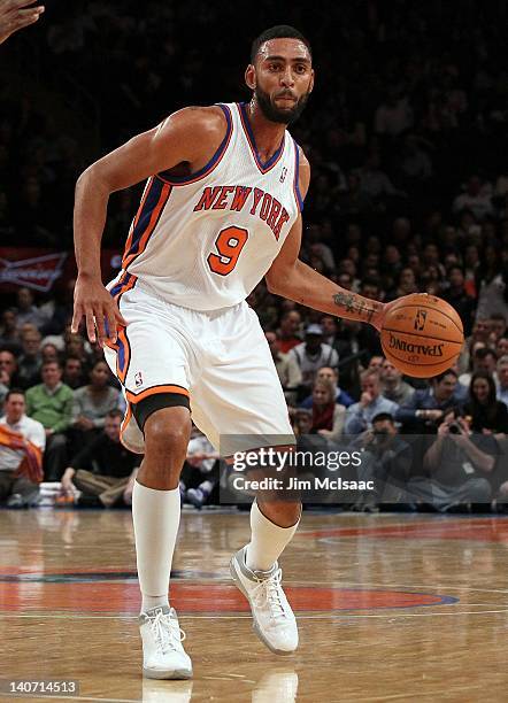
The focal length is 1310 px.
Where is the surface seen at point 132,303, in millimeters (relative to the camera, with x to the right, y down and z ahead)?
(-437, -172, 4711)

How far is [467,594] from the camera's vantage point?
239 inches

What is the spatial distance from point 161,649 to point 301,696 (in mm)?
586

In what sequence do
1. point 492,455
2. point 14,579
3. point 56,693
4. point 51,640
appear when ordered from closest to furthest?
point 56,693 < point 51,640 < point 14,579 < point 492,455

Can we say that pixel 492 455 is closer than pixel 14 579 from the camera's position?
No

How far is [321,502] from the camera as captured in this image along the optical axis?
1234 cm

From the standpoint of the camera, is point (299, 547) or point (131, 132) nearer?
point (299, 547)

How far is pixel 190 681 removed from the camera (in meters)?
3.92

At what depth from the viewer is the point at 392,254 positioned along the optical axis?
1494 cm

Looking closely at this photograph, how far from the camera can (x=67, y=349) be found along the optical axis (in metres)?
14.3

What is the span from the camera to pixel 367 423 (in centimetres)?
1230

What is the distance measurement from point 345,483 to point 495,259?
342 centimetres

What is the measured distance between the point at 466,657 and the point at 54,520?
7.27 m

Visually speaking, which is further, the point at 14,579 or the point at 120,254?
the point at 120,254

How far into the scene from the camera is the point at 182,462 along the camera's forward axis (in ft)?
13.9

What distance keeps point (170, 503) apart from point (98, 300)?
28.2 inches

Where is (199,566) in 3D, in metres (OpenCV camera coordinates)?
(-0.31, 1.21, 7.36)

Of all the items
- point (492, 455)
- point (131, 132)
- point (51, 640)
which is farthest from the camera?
point (131, 132)

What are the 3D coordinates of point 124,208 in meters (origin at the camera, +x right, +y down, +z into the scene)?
(-1.66, -1.84, 16.77)

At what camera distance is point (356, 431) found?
483 inches

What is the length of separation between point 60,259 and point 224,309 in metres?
11.2

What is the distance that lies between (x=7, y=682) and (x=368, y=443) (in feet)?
27.7

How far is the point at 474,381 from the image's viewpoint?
1175 centimetres
